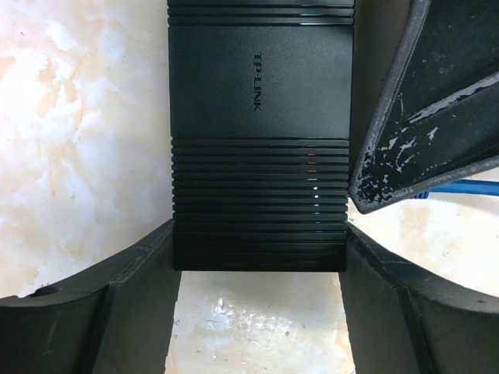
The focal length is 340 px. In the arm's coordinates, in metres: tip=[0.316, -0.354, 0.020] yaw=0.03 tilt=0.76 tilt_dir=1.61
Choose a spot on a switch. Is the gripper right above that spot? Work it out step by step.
Switch: pixel (260, 132)
Spot straight below the gripper: (258, 230)
Offset right in the picture ≈ 0.000 m
Offset up in the picture ≈ 0.041 m
Picture right, in the arm's axes = (cos(yaw), sin(yaw)) = (cos(0.03), sin(0.03)) = (1.000, 0.030)
Picture up, in the arm's axes = (-sin(yaw), cos(yaw)) = (-0.030, 1.000)
Move = offset right × picture right + offset up × picture up = 0.000 × (1.000, 0.030) + 0.041 × (-0.030, 1.000) = (-0.001, 0.041) m
Target = tip + move = (0.316, -0.354) + (-0.001, 0.041) = (0.315, -0.313) m
Distance to move = √((-0.001)² + 0.041²) = 0.041 m
Lined up (within 0.02 m)? 0.041 ≥ 0.02, so no
